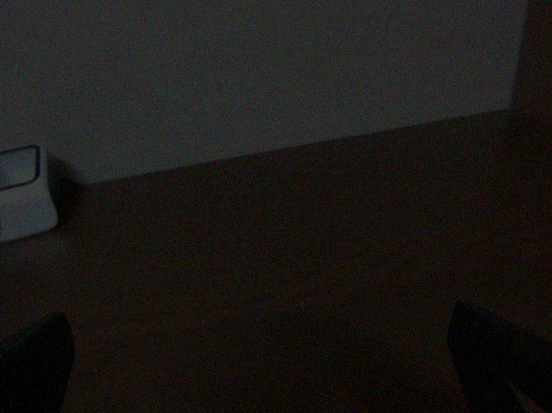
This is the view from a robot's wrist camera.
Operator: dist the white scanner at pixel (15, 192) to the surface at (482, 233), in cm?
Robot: 52.5
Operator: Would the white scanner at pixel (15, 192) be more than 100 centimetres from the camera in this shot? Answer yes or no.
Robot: no
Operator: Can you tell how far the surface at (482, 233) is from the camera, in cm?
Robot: 38.4
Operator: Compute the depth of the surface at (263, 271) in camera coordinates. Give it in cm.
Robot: 36.6
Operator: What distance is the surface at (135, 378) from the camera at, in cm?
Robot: 27.5
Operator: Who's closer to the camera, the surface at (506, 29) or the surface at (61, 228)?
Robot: surface at (61, 228)
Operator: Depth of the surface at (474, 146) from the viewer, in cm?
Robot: 55.0
